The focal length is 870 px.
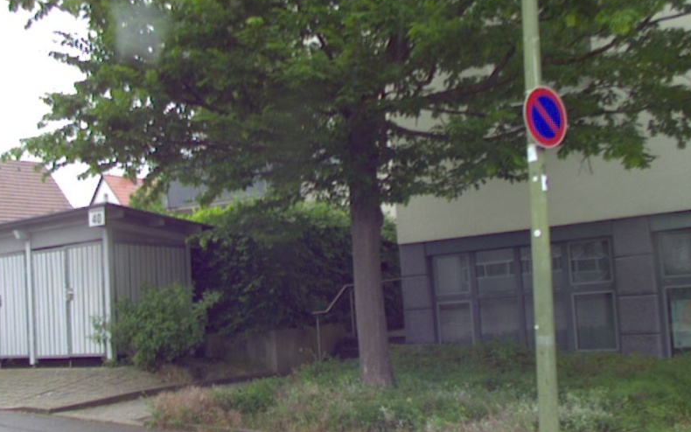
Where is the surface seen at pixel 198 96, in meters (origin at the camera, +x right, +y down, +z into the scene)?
(-1.47, -1.16, 8.67)

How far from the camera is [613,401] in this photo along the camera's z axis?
7.61 m

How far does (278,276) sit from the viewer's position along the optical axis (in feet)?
44.0

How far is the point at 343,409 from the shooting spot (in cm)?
818

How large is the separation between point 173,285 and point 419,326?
3.79 m

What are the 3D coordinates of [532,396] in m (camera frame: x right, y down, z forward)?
(1.69, 1.63, 8.28)

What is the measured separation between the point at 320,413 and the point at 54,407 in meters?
3.40

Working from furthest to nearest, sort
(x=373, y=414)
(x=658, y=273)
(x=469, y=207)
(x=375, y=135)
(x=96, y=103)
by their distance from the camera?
(x=469, y=207), (x=658, y=273), (x=96, y=103), (x=375, y=135), (x=373, y=414)

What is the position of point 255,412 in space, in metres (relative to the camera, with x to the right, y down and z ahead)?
(-0.86, 1.84, 8.25)

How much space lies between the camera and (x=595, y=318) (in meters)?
12.5

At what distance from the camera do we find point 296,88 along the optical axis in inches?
320

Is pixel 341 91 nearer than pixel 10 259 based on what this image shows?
Yes

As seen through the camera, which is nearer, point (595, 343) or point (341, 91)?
point (341, 91)

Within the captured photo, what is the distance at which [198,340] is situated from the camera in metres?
11.7

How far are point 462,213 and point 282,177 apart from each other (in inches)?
198

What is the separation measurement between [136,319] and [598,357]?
233 inches

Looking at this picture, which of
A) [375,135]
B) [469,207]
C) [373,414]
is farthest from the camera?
[469,207]

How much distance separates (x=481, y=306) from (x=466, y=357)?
1.80m

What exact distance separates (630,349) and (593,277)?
111cm

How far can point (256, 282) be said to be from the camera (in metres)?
13.2

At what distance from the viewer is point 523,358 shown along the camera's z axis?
10927mm

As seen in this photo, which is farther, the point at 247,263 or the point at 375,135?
the point at 247,263

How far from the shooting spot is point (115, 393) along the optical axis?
34.1 feet
